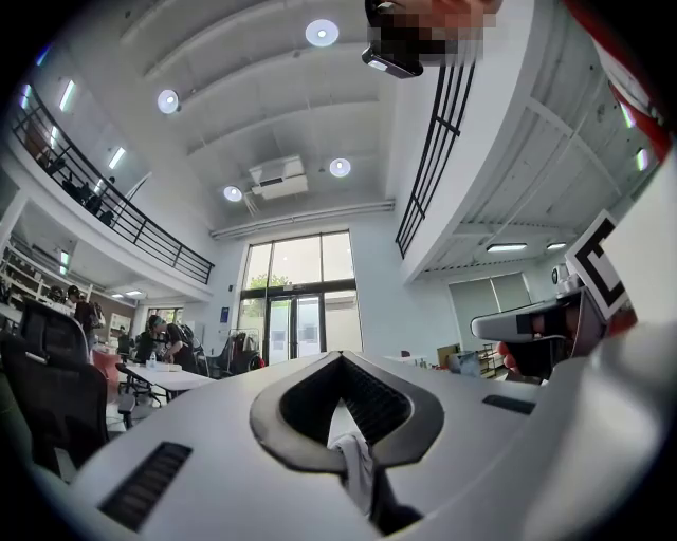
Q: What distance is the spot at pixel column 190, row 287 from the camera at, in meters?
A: 3.68 m.
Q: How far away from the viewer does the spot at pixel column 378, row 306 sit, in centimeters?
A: 390 cm.
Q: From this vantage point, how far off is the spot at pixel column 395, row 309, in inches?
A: 150 in.
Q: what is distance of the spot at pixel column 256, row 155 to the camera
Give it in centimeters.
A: 377 cm.
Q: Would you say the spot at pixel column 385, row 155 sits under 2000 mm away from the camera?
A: No.
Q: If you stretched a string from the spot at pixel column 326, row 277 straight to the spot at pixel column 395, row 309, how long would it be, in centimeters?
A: 205 cm.
